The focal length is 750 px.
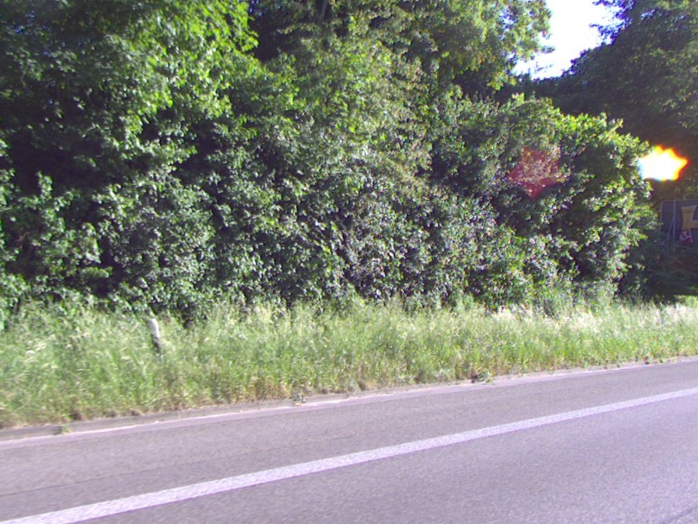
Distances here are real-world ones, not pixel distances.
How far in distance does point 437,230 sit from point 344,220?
10.4 feet

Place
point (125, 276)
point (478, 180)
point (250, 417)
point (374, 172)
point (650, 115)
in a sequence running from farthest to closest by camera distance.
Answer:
point (650, 115), point (478, 180), point (374, 172), point (125, 276), point (250, 417)

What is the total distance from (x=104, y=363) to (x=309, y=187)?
8262 mm

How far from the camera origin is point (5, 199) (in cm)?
1094

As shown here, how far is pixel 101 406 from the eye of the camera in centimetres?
860

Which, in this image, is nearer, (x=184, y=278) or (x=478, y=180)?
(x=184, y=278)

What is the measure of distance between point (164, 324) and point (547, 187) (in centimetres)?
1518

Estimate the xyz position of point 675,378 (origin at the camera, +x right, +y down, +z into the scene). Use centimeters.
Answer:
(643, 228, 1643)

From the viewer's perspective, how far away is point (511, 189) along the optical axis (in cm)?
2380

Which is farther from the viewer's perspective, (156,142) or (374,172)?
(374,172)

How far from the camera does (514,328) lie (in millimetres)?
17181

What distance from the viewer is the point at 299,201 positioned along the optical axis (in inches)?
655

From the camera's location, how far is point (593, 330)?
20307 mm

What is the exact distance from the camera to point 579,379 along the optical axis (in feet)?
51.2

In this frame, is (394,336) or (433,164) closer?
(394,336)

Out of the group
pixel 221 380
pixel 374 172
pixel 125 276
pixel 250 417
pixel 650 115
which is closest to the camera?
pixel 250 417

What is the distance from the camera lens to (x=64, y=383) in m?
8.62

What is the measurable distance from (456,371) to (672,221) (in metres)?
24.9

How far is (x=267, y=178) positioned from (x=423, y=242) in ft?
18.1

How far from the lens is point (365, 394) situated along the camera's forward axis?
12248 millimetres

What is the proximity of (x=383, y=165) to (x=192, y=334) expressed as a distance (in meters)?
8.55

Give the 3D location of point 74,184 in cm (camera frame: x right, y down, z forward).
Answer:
(-486, -135, 1275)

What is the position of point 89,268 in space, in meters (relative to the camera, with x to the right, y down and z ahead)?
(-4.44, 0.09, 12.32)
